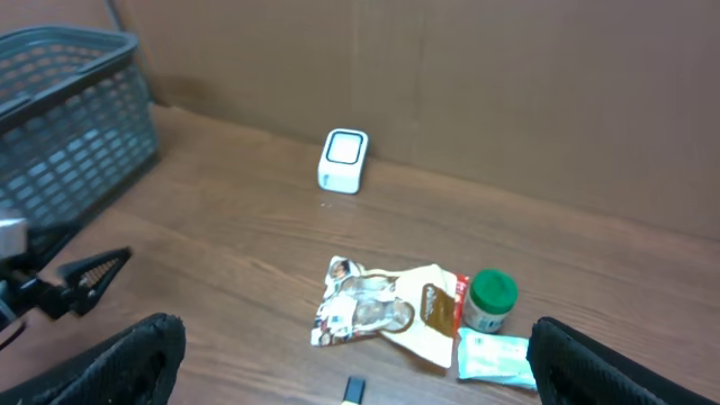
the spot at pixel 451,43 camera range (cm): 65.0
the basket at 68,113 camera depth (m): 0.621
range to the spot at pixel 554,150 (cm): 69.6
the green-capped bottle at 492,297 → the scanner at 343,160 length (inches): 16.0
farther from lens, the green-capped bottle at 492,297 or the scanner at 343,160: scanner
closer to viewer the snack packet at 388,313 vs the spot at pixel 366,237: snack packet at 388,313
